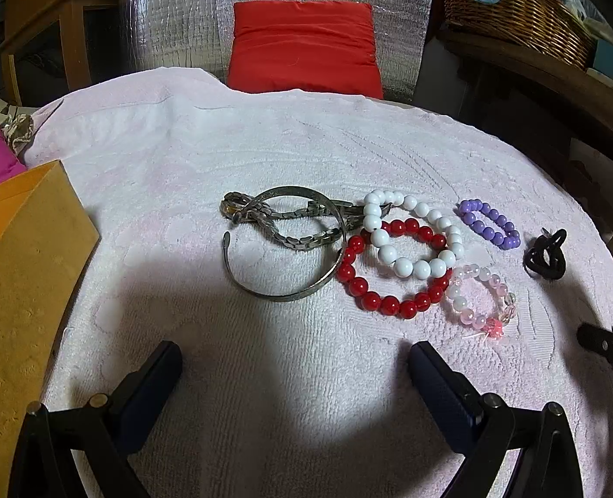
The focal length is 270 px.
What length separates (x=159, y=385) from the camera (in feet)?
0.25

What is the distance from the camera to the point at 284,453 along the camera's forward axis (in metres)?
0.07

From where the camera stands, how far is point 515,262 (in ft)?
0.50

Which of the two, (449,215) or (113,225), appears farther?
(449,215)

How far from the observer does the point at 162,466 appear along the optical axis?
6.3 cm

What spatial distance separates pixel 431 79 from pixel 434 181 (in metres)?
0.83

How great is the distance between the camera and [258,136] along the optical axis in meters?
0.25

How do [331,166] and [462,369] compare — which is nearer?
[462,369]

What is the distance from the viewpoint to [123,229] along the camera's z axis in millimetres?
146

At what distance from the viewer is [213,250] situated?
137 millimetres

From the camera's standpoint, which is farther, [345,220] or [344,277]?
[345,220]

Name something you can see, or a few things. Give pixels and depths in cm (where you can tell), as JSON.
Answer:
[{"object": "metal bangle", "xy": [289, 291]}, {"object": "wicker basket", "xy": [519, 13]}, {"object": "red bead bracelet", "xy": [380, 302]}, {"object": "pale pink towel", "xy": [276, 152], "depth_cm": 22.4}, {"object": "orange cardboard box", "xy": [11, 291]}, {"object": "pink clear bead bracelet", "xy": [459, 304]}]

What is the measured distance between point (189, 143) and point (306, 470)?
281 mm

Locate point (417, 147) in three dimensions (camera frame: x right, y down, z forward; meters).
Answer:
(0.126, -0.116, 0.267)

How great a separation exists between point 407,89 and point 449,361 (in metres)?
0.96

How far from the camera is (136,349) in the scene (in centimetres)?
9.6

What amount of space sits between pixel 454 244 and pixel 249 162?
0.541 feet

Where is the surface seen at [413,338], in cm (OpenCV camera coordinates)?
(4.9, 3.9, 10.9)
